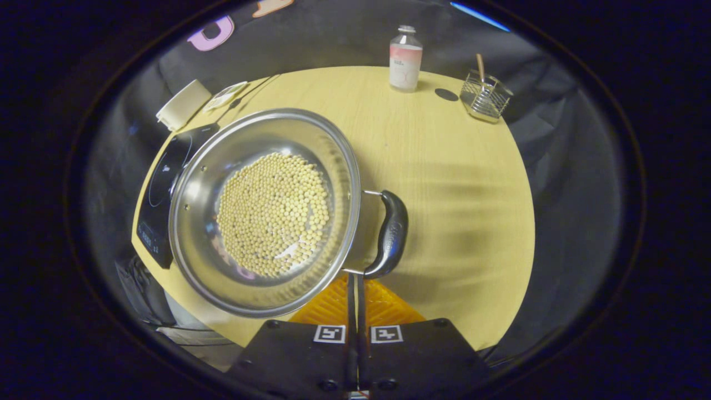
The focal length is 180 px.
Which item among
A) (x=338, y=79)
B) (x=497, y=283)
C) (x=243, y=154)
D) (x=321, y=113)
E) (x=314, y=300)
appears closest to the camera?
(x=314, y=300)

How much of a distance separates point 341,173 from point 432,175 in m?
0.135

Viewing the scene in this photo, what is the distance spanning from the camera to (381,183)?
0.236 metres

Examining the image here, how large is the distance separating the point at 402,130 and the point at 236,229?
1.055 feet

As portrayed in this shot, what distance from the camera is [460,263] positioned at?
0.189 m

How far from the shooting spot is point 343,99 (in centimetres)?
31.2

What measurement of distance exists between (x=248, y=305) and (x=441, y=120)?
44.3cm

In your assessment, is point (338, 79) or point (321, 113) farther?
point (338, 79)

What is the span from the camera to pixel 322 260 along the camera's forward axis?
0.188 m

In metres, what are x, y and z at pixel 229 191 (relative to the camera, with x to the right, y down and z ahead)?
(-0.210, -0.026, 0.243)

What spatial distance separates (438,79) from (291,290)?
60.7 cm

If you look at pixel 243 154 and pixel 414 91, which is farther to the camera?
pixel 414 91

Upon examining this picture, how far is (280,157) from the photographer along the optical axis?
25.4 centimetres

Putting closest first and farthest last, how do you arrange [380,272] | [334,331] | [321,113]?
[334,331]
[380,272]
[321,113]

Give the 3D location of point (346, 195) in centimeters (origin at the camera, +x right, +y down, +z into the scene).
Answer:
(-1.0, -1.0, 17.5)

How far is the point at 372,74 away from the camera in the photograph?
1.161ft

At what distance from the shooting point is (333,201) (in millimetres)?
219

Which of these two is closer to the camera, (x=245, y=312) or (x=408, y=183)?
(x=245, y=312)

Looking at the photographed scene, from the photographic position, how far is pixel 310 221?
0.223 meters

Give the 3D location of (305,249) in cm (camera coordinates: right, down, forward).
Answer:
(-6.3, 6.2, 21.0)

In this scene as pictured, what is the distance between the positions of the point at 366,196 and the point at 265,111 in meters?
0.199

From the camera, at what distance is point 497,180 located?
0.733ft

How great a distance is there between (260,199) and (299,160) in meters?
0.088
